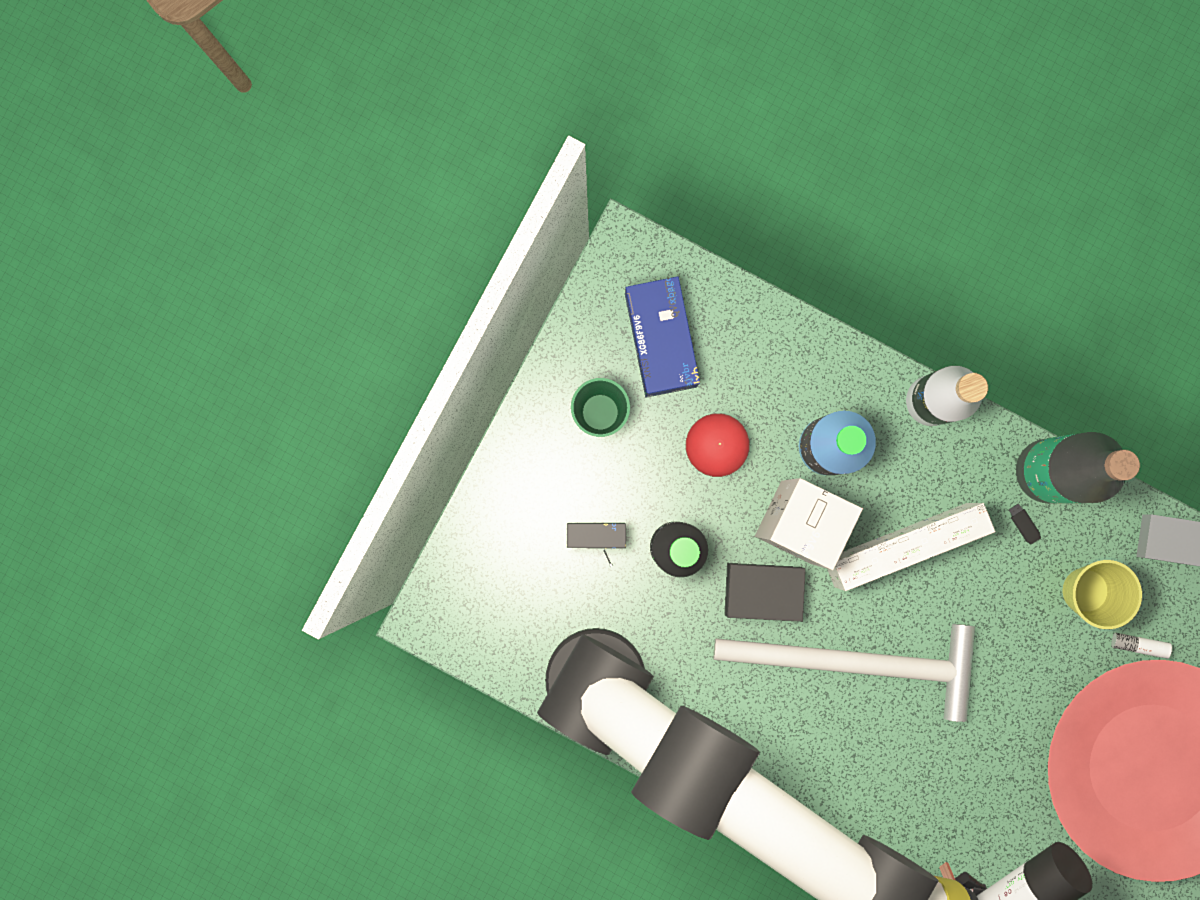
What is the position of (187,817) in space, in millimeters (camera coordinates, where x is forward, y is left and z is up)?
(2980, 696, -620)

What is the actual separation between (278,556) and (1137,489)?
4.929 feet

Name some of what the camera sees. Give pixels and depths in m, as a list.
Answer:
- box [661, 337]: 1.995 m

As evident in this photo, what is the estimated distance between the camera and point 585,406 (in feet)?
6.77

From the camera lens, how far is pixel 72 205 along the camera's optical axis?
9.883 feet

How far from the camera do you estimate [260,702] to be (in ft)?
9.80

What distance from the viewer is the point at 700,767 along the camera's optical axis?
1.66 metres

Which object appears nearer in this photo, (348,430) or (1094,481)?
(1094,481)

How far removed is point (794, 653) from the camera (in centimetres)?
203.4

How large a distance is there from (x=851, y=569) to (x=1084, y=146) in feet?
4.43

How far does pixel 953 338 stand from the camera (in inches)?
118.30

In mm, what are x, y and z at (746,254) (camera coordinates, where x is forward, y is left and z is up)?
(3009, -250, 333)

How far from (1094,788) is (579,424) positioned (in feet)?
2.41

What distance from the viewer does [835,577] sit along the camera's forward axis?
201.1 cm

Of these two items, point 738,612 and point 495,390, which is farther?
point 495,390

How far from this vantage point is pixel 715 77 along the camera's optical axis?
9.905 ft

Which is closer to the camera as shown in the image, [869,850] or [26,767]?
[869,850]

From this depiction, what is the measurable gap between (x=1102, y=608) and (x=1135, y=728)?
0.14m
